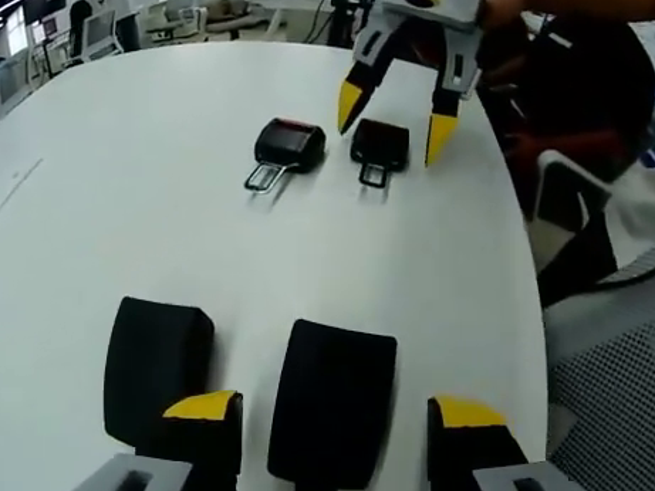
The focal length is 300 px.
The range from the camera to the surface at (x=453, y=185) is 25.7 centimetres.
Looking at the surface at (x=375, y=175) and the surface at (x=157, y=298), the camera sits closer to the surface at (x=157, y=298).
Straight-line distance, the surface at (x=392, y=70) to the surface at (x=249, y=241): 41.5 centimetres.
